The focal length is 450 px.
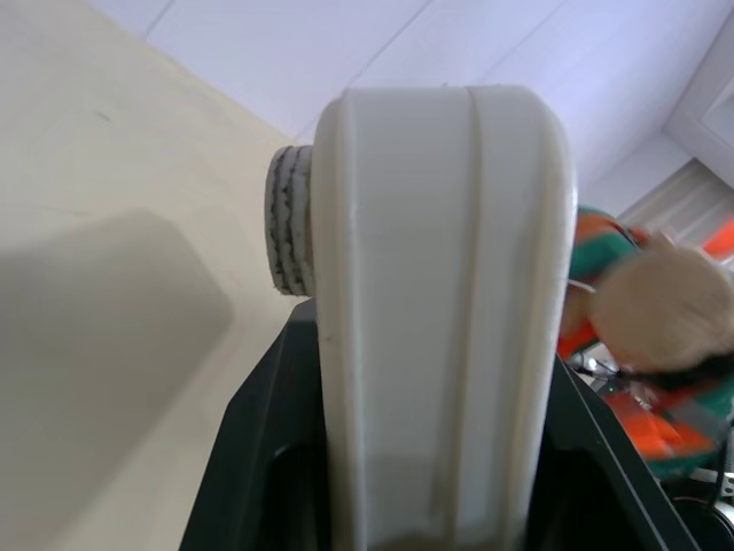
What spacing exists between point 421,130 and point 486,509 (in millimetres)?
50

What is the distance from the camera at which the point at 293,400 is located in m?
0.06

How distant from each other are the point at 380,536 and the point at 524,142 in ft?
0.18

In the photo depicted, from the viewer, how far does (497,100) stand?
0.06 m

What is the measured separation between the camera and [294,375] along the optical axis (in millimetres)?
67

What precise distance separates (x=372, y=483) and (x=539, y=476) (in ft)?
0.07

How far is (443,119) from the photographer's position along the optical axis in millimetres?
59

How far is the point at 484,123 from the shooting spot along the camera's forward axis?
5.8 cm

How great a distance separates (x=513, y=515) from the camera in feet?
0.20

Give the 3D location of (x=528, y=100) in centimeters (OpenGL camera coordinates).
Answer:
(2.2, 2.4, -6.1)

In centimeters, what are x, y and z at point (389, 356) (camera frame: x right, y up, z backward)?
(0.3, -1.0, -5.8)

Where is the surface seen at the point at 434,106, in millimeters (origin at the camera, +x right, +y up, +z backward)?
(9, 23, -60)

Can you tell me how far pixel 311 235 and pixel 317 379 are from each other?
21 mm

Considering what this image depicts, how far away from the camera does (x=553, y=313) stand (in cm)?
5.9

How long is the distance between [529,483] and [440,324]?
25mm

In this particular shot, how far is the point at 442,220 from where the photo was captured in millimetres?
58

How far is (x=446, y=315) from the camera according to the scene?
0.06 m

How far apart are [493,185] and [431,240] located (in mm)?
11
